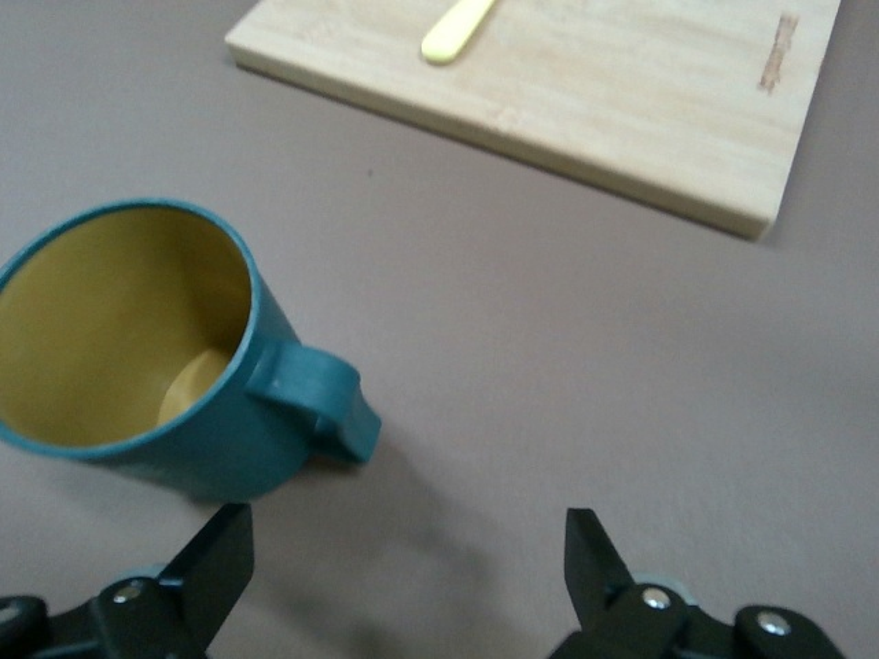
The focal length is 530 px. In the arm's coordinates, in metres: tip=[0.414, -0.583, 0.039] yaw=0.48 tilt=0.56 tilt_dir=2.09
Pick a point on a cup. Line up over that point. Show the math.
Cup: pixel (138, 343)
Going straight down, the gripper lands at: (421, 551)
Gap right in the image ≈ -0.107 m
Gap up in the image ≈ 0.073 m
Image right, in the arm's axes = (cos(yaw), sin(yaw)) = (cos(0.48), sin(0.48)) = (0.887, 0.462)
Image up, in the arm's axes = (-sin(yaw), cos(yaw)) = (-0.462, 0.887)
Move = gap right * image right + gap up * image up = -0.107 * (0.887, 0.462) + 0.073 * (-0.462, 0.887) = (-0.129, 0.015) m
Goal = tip + move = (0.414, -0.583) + (-0.129, 0.015) = (0.285, -0.568) m
Length of the move = sqrt((-0.129)^2 + 0.015^2) = 0.130 m
Lined up before the move (within 0.02 m)? 0.130 >= 0.02, so no
